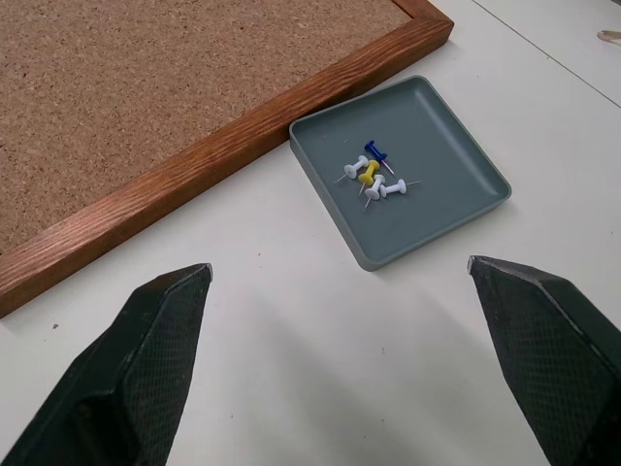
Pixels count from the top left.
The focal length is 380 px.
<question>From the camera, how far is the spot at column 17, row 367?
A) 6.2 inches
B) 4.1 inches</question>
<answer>A)</answer>
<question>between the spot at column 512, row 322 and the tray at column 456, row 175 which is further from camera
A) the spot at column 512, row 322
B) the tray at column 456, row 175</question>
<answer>B)</answer>
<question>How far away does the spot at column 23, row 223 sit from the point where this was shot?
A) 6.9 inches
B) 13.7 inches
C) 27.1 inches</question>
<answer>A)</answer>
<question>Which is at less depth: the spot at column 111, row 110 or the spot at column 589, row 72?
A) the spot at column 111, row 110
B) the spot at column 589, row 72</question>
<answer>A)</answer>
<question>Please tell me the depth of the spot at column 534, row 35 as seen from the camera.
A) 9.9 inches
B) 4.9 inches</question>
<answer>A)</answer>
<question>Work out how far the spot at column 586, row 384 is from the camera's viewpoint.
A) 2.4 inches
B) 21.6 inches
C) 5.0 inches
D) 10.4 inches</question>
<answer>A)</answer>
